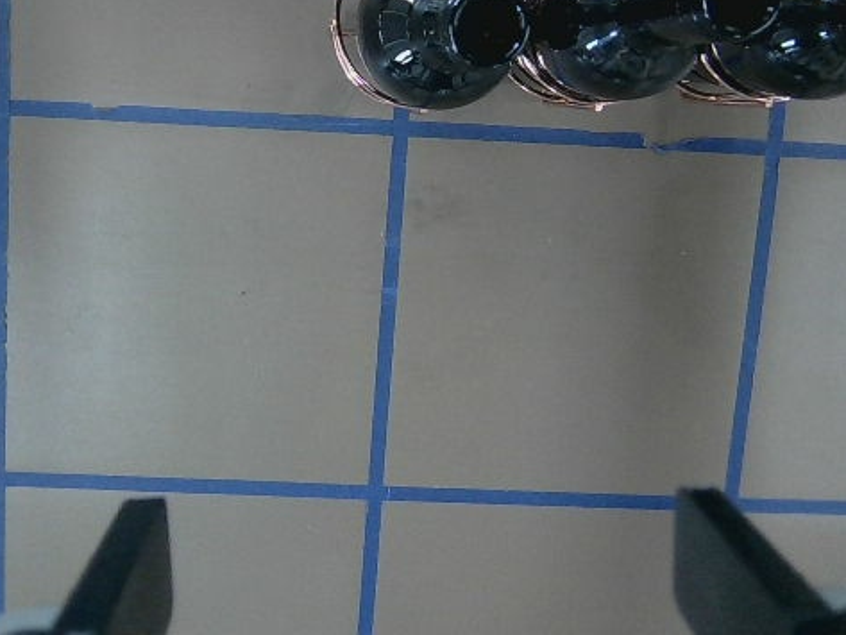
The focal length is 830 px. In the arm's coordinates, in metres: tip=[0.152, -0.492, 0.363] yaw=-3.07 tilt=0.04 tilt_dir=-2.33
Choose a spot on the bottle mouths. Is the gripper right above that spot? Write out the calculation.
Bottle mouths: pixel (485, 24)
Where the gripper would land: (360, 258)
Offset right in the picture ≈ 0.032 m
Offset up in the picture ≈ 0.107 m
Picture right, in the arm's axes = (cos(yaw), sin(yaw)) = (cos(-3.07), sin(-3.07)) = (-0.997, -0.072)
Picture up, in the arm's axes = (-sin(yaw), cos(yaw)) = (0.072, -0.997)
Move = offset right * picture right + offset up * picture up = 0.032 * (-0.997, -0.072) + 0.107 * (0.072, -0.997) = (-0.024, -0.109) m
Target = tip + move = (0.152, -0.492) + (-0.024, -0.109) = (0.128, -0.601) m
Length of the move = sqrt((-0.024)^2 + (-0.109)^2) = 0.112 m
Lined up (within 0.02 m)? 0.112 >= 0.02, so no
